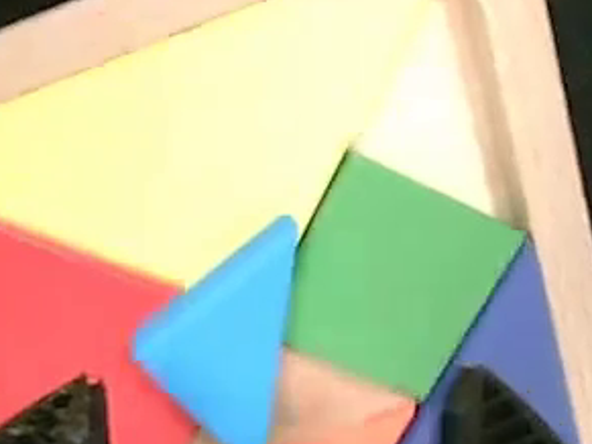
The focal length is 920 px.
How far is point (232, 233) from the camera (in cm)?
16.1
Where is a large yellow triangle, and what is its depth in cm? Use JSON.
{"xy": [161, 143], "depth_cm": 15.4}
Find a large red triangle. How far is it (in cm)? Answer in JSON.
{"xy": [7, 306], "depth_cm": 16.1}
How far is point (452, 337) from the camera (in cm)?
17.2
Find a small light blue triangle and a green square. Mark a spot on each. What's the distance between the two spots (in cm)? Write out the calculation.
Small light blue triangle: at (224, 347), depth ≈ 15.7 cm
Green square: at (403, 275), depth ≈ 16.7 cm
Difference across the image ≈ 3.5 cm
Depth difference = 16.7 - 15.7 = 1.0 cm
Total distance = sqrt(difference across the image^2 + depth difference^2) = sqrt(3.5^2 + 1.0^2) = 3.6 cm
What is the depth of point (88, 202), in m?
0.156
